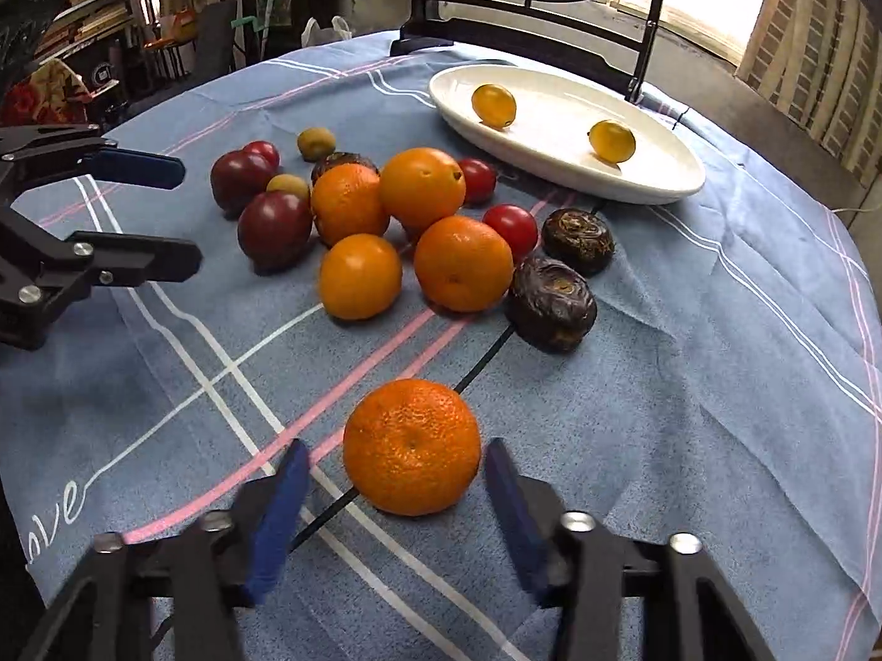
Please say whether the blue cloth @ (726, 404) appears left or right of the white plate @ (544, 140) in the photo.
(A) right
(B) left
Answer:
A
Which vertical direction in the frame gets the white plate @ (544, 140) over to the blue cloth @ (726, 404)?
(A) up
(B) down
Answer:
B
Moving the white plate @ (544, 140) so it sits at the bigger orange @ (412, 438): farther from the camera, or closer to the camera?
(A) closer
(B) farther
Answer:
A
